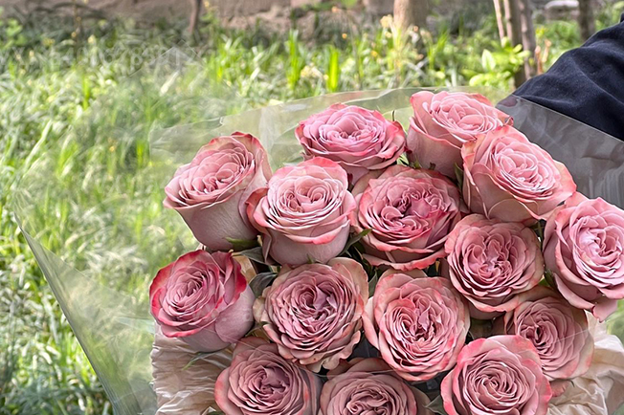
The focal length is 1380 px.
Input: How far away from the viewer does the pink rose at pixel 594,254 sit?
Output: 0.807 metres
